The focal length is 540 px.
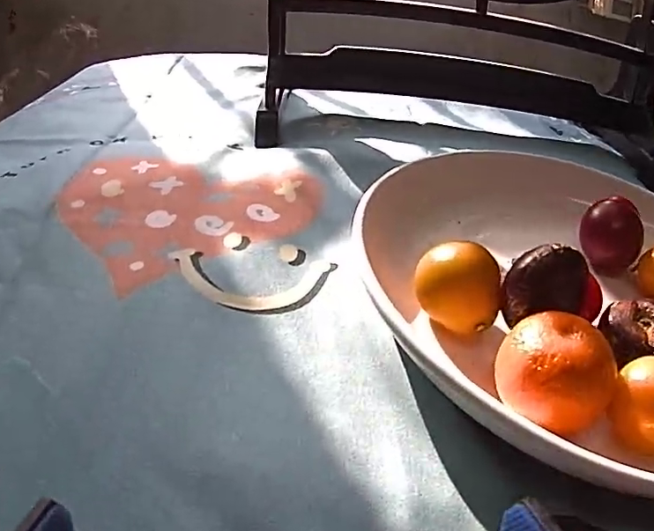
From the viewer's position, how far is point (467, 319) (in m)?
0.217

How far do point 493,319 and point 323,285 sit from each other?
0.273ft

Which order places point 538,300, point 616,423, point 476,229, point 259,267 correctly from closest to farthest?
1. point 616,423
2. point 538,300
3. point 259,267
4. point 476,229

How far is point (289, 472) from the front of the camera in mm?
172

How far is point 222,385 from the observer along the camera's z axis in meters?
0.201

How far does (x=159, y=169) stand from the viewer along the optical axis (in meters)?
0.333

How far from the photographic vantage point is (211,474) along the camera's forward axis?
0.168 m

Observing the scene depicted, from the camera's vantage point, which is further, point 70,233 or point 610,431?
point 70,233

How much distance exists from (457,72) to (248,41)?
0.671m

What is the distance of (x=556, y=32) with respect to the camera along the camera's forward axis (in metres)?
0.420

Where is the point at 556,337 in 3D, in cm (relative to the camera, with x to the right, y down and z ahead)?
(8.0, 2.3, 17.5)

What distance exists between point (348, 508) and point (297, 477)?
21 mm

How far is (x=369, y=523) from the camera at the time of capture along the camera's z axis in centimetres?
15.8

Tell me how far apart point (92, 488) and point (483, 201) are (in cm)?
26.5

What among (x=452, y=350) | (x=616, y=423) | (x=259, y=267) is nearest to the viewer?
(x=616, y=423)

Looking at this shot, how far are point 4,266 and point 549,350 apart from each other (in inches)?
9.98

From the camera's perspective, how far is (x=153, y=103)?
1.539 ft

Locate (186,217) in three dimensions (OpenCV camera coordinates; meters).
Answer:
(-0.077, -0.028, 0.295)

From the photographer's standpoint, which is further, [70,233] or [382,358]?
[70,233]

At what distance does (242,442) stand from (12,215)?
20.7cm

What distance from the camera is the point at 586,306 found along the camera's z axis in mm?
217

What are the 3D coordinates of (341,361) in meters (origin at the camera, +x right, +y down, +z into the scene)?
(0.006, 0.039, 0.219)
